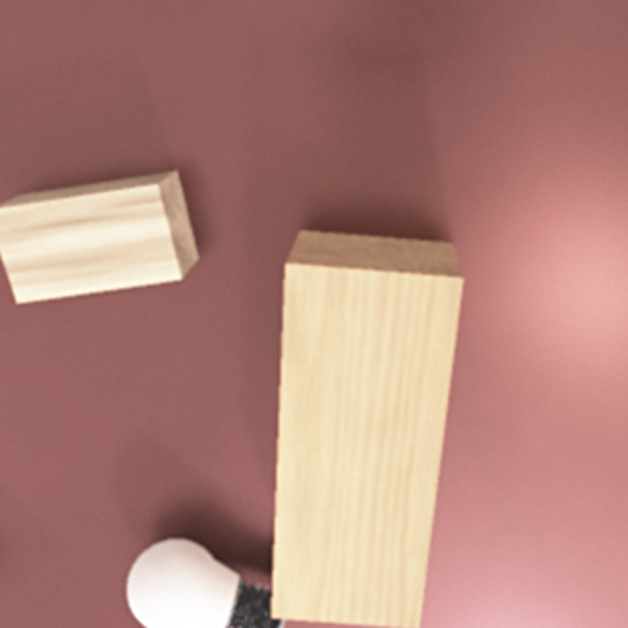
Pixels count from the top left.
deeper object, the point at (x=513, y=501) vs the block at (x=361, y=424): the point at (x=513, y=501)
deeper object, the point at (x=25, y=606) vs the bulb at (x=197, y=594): the point at (x=25, y=606)
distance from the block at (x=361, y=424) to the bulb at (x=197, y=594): 7.9cm
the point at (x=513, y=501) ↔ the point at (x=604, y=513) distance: 2.9cm
